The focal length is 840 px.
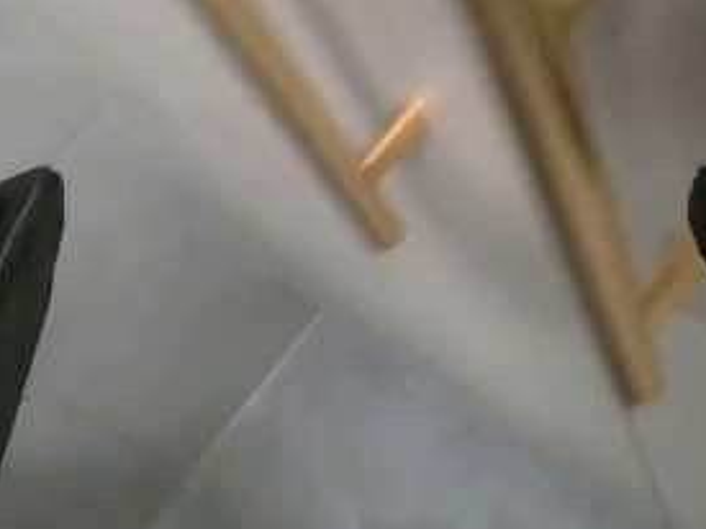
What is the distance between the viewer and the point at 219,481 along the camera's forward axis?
86.8 cm

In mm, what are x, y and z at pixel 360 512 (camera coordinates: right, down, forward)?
(6, 225, 782)

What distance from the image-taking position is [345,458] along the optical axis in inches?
31.79

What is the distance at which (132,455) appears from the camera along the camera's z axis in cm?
79.4

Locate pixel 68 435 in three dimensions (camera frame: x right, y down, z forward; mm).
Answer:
(-249, 149, 734)

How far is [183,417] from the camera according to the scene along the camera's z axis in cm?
81.6

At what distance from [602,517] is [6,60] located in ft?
1.82

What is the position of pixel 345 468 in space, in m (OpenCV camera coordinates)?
(-0.008, 0.191, 0.805)

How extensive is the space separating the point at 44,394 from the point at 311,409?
262mm

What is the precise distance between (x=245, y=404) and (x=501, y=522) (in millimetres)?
286

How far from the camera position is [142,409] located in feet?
2.55

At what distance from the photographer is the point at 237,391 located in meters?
0.85

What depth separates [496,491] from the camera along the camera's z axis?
2.369ft

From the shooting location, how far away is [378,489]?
2.559 feet

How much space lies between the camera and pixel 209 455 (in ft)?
2.83
